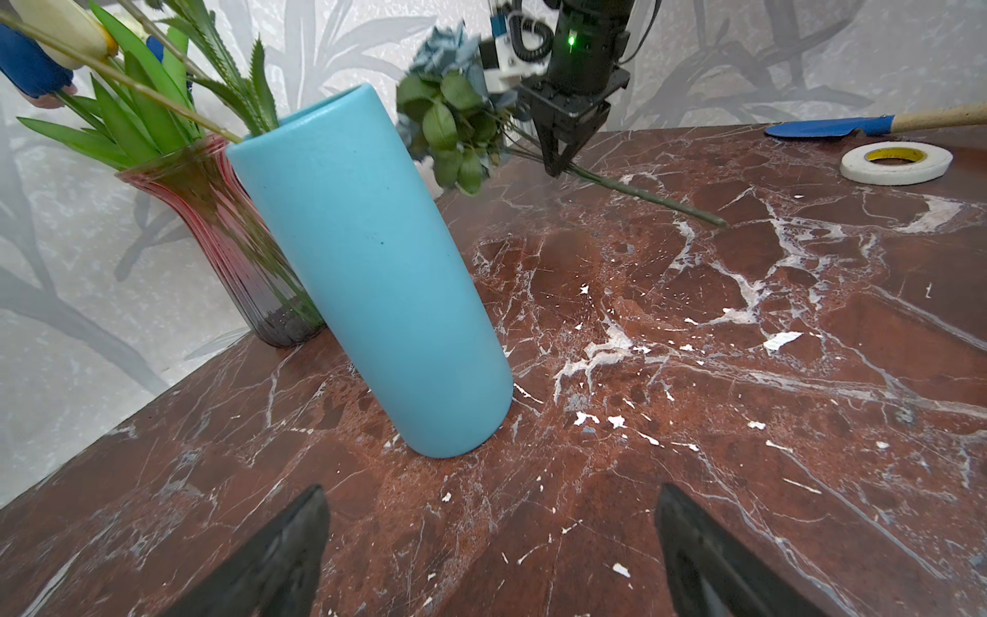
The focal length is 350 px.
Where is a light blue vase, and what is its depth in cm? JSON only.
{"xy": [330, 178], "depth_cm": 14.8}
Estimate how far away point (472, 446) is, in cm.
25.0
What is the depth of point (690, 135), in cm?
54.2
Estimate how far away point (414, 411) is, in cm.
22.7
